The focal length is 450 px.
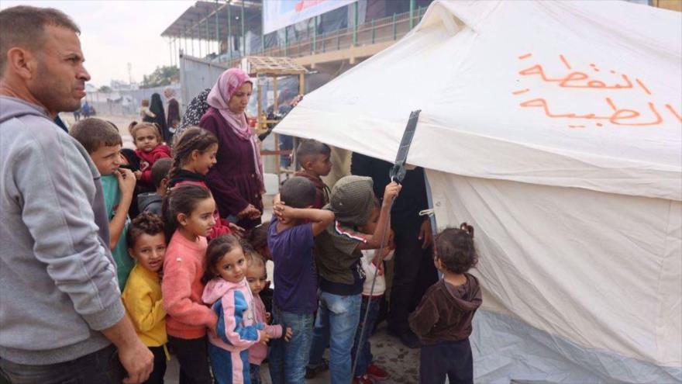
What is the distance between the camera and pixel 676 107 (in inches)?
103

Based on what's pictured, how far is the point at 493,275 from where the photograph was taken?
2637mm

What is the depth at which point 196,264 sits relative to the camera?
6.89 feet

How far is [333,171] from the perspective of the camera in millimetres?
4117

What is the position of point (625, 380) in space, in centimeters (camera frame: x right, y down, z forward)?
(149, 99, 236)

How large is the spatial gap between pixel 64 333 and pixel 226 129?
1783 mm

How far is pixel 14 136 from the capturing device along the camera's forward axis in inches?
48.1

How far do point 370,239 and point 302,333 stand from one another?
0.64 m

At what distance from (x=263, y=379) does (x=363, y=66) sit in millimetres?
2735

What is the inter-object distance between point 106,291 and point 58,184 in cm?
33

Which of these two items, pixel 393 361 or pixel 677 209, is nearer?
pixel 677 209

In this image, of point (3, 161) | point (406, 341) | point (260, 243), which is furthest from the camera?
point (406, 341)

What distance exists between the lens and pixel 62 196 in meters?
1.24

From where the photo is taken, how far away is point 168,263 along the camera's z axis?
202cm

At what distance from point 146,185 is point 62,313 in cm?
162

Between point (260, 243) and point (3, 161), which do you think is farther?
point (260, 243)

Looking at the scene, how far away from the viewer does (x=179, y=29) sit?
33312 millimetres

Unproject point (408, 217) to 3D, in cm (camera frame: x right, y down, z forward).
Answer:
(52, 20, 348)

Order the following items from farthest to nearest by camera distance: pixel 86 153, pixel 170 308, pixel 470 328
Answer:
pixel 470 328
pixel 170 308
pixel 86 153

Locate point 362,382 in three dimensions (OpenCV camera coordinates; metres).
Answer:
(0.14, 1.21, 2.88)

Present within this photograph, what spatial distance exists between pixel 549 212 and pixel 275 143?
6.13 m

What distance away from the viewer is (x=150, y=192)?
109 inches

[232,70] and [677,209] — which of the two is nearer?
[677,209]
